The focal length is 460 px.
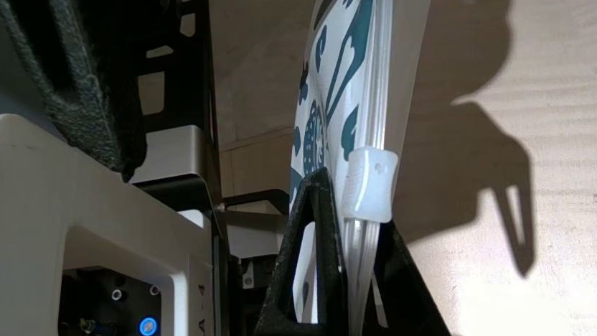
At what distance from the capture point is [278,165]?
1.168m

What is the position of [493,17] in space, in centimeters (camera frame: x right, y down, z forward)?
(12.4, -9.5, 30.1)

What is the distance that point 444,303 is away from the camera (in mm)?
243

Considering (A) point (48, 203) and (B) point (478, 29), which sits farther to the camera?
(B) point (478, 29)

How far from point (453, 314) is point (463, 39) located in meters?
0.171

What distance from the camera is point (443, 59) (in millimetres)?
300

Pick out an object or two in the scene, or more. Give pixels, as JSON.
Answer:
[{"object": "white zip slider", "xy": [369, 183]}]

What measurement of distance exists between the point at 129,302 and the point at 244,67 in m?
1.000

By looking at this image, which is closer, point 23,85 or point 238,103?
point 23,85

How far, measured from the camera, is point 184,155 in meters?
0.431

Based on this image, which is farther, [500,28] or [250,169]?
[250,169]

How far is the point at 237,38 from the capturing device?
1376 mm

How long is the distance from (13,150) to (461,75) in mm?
247

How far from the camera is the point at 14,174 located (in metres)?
0.197

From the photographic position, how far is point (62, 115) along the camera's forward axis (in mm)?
62

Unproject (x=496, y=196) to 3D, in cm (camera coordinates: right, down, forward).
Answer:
(11.0, 1.6, 25.6)

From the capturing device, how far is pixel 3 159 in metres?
0.192
